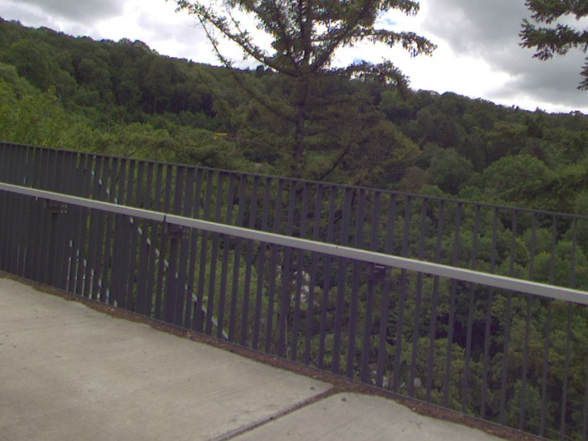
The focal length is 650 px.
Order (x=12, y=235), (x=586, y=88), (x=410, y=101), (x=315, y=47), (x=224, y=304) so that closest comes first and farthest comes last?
(x=12, y=235), (x=586, y=88), (x=315, y=47), (x=410, y=101), (x=224, y=304)

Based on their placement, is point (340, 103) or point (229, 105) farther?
point (229, 105)

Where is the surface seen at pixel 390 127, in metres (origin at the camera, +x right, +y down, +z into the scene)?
(2.44, -2.24, 16.20)

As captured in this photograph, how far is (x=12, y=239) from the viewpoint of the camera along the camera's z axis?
6825 millimetres

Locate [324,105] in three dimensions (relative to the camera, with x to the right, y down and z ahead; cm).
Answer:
(71, -253, 1477)

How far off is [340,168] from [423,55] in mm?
3832

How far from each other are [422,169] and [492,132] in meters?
2.04

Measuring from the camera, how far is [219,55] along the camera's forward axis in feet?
45.7

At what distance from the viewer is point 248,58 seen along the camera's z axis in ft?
48.2

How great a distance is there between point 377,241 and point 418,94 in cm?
1309

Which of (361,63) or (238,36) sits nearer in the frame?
(238,36)

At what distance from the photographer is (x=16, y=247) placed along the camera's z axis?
22.4 feet

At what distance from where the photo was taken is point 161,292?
15.2 meters

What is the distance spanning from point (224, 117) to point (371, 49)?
14.5ft

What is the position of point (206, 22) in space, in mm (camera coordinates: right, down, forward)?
(-1925, -4218, 14413)

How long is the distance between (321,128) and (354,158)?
1889mm

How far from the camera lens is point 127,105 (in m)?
17.1

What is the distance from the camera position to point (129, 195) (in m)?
5.83

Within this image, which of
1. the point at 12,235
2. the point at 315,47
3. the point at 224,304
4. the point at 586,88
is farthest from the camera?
the point at 224,304

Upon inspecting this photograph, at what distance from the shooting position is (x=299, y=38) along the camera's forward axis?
46.5ft

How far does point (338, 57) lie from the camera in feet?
47.4

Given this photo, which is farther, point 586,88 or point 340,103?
point 340,103

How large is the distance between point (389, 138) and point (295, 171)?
3.03m
